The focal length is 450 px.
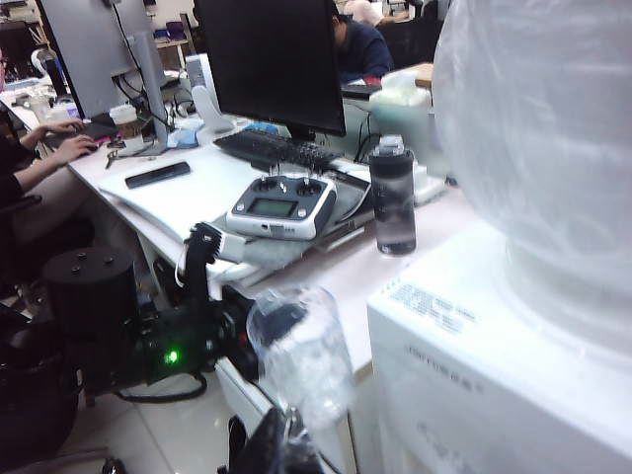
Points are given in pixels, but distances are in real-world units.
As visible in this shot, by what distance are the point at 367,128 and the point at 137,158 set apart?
854 millimetres

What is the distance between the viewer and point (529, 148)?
234 mm

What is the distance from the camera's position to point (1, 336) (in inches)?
12.95

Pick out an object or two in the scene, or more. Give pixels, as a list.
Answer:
- mug [301, 355]

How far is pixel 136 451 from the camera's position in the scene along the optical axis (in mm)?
1348

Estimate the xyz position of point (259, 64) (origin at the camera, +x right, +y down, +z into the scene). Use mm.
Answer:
(-154, -421, 1110)

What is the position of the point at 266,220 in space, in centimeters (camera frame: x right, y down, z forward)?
(-9.3, -2.5, 75.1)

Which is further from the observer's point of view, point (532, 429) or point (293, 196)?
point (293, 196)

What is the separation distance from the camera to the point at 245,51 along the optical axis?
1135 millimetres

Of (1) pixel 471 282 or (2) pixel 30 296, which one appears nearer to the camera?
(1) pixel 471 282

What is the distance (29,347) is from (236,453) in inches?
40.04

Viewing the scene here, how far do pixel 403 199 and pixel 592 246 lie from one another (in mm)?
522

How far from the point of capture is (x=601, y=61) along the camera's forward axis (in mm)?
193

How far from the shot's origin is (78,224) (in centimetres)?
187.7

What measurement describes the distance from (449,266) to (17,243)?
1.772m

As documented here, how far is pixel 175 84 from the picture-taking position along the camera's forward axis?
6.827 feet

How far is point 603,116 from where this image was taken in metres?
0.200

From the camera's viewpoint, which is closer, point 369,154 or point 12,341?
point 12,341
